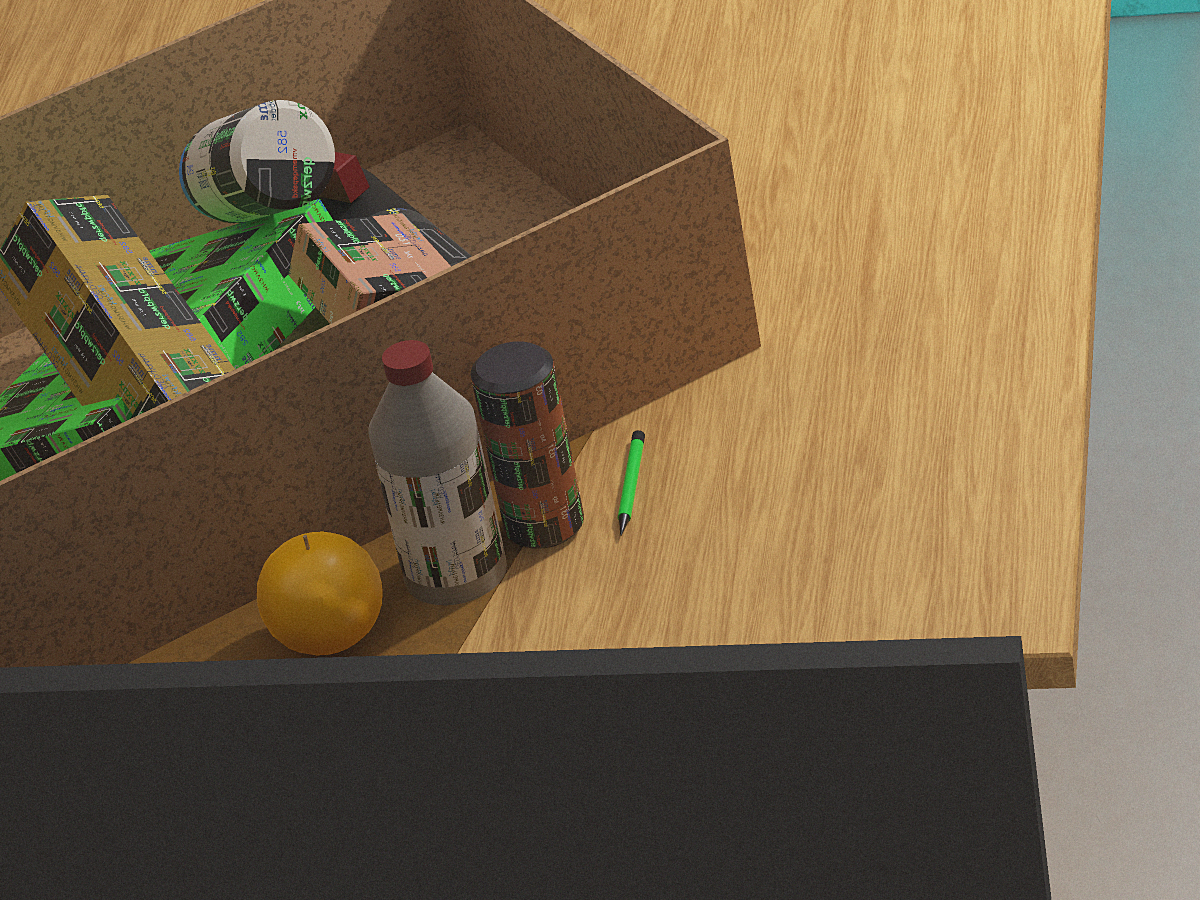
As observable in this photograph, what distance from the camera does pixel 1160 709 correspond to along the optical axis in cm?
328.8

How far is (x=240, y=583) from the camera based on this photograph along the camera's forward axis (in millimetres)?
2462

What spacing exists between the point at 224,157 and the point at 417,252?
0.144 meters

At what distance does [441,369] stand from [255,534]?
161 mm

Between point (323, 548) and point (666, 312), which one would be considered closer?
point (323, 548)

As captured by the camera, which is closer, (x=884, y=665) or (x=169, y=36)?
(x=884, y=665)

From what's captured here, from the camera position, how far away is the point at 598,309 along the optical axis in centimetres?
251.8

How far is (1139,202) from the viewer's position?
3900mm

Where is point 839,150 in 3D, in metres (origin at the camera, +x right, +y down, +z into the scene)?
(0.176, -0.220, 2.793)

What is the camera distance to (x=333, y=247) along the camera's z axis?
98.91 inches

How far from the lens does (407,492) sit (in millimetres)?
2387

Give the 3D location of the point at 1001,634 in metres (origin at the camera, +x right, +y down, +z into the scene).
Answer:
(0.246, 0.113, 2.335)

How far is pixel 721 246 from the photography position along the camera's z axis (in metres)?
2.550

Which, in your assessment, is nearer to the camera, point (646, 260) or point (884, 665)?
point (884, 665)

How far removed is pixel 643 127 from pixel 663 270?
0.425 feet

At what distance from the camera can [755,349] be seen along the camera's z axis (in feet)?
8.567

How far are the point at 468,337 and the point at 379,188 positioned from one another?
255 millimetres
